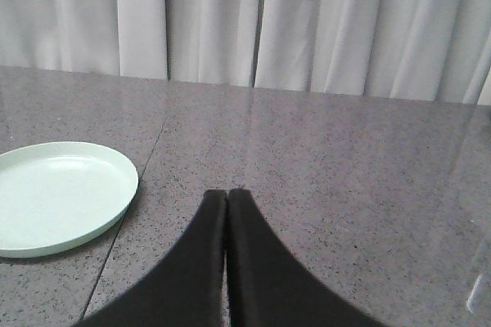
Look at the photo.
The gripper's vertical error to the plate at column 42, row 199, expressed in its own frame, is 0.166 m down.
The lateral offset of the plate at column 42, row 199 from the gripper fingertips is 0.193 m left.
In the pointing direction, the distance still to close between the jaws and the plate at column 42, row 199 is 0.270 m.
